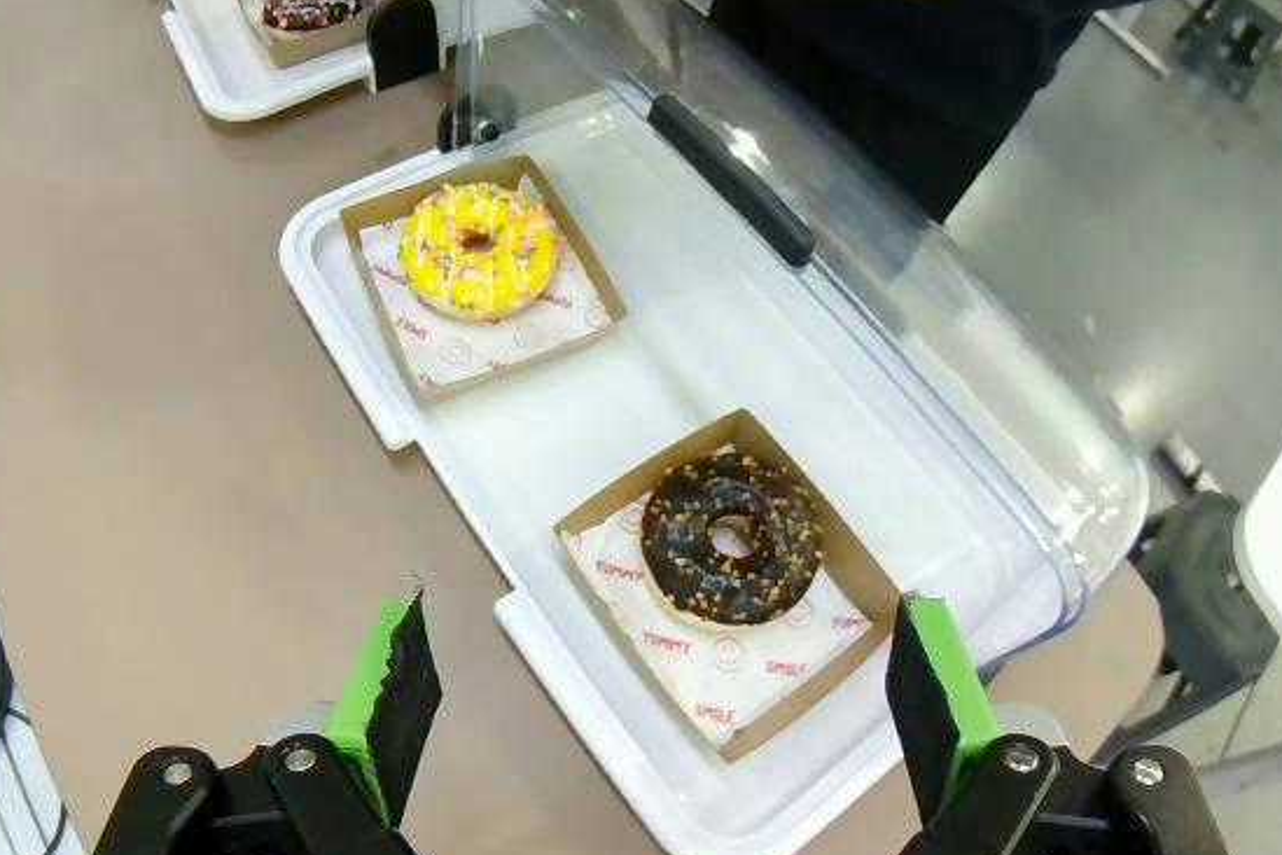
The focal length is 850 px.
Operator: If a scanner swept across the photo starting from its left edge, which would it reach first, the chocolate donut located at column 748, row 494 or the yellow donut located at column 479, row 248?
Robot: The yellow donut.
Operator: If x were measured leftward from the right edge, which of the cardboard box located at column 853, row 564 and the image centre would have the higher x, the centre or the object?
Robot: The centre.
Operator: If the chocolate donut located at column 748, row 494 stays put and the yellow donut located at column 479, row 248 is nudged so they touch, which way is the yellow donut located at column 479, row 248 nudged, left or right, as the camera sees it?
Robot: Right.
